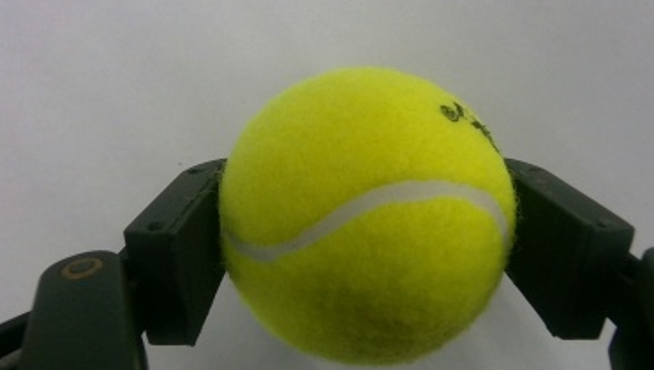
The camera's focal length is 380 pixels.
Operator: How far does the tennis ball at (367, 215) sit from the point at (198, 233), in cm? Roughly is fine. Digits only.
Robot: 4
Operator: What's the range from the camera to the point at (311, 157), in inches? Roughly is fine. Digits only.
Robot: 3
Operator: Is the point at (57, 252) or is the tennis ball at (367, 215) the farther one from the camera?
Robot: point at (57, 252)
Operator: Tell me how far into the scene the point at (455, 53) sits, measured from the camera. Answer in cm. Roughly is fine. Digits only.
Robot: 13
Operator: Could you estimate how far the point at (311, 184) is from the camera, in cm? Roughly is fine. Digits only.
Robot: 7
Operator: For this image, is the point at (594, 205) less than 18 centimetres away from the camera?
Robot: yes
